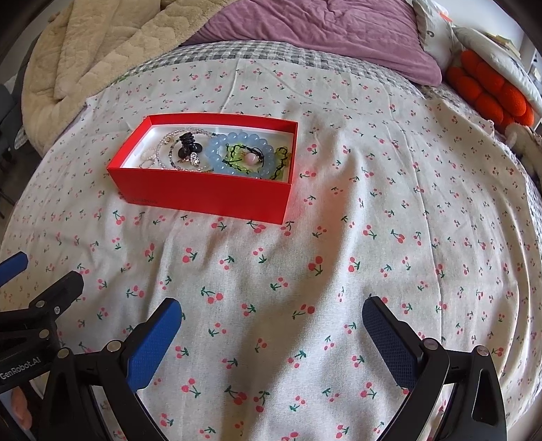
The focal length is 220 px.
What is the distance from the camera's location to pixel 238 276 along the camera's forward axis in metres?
0.176

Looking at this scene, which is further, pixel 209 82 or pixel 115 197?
pixel 209 82

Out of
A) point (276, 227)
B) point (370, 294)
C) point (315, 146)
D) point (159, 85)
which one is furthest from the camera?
point (159, 85)

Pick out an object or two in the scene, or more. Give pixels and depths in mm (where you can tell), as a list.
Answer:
- orange cushion (489, 89)
- purple duvet (325, 29)
- black clip (188, 145): 192 mm
- red box (202, 194): 180 mm
- pale blue bead bracelet (237, 155)

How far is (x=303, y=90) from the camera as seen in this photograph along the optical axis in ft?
1.065

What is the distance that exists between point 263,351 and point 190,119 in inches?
9.43

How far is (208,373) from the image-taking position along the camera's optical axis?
13.2 cm

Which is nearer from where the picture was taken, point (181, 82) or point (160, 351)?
point (160, 351)

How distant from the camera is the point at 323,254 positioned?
179 mm

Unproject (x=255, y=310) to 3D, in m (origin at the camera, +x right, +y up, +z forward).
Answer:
(-0.012, -0.071, 0.162)

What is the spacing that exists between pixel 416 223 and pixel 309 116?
20.0 cm

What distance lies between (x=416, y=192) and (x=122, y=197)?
0.358 meters

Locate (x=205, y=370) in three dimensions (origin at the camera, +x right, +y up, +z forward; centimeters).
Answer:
(-5.2, -11.5, 13.3)

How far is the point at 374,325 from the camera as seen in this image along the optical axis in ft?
0.282

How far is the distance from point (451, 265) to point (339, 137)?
8.18 inches

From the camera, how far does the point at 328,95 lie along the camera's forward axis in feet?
1.057

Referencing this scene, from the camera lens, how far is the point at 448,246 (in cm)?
19.1

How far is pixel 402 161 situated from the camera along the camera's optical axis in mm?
253
